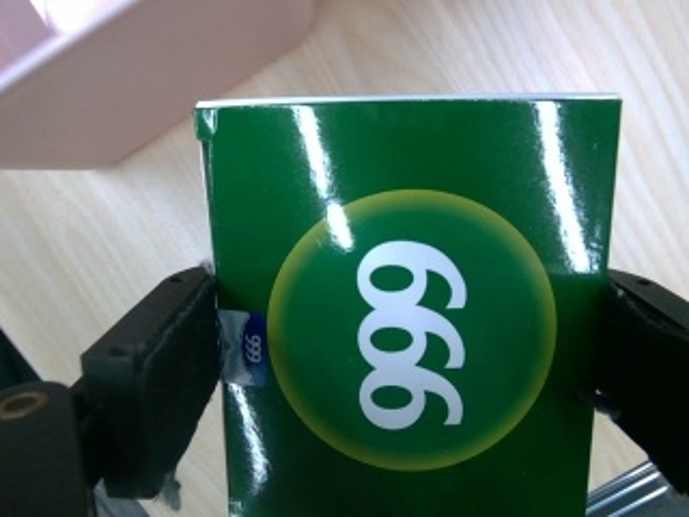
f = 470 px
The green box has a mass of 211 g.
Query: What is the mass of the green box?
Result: The green box has a mass of 211 g.
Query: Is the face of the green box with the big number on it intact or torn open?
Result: The face with the big number is intact.
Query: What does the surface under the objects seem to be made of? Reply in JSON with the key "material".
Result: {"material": "wood"}
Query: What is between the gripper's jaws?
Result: a green box marked 999
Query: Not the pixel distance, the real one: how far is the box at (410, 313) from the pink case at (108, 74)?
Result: 12.6 centimeters
